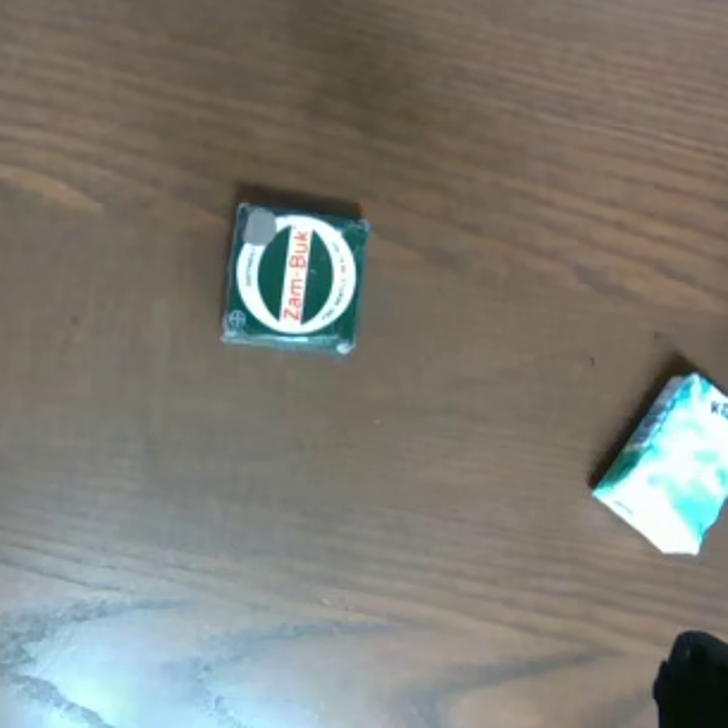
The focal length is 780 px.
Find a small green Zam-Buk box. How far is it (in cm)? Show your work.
Position in the image: (301, 249)
Endpoints: (286, 347), (304, 212)
Size in the image = √((304 − 286)² + (347 − 212)²) = 136 px
Actual size ≈ 6.4 cm
Depth = focal length × actual size / size in the image = 780 × 6.4 / 136 = 36.7 cm
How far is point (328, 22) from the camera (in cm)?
39.8
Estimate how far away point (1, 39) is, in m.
0.381
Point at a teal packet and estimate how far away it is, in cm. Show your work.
Position in the image: (698, 447)
Endpoints: (636, 430), (726, 497)
Size in the image = √((726 − 636)² + (497 − 430)²) = 112 px
Actual size ≈ 5.1 cm
Depth = focal length × actual size / size in the image = 780 × 5.1 / 112 = 35.5 cm
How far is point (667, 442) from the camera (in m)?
0.375
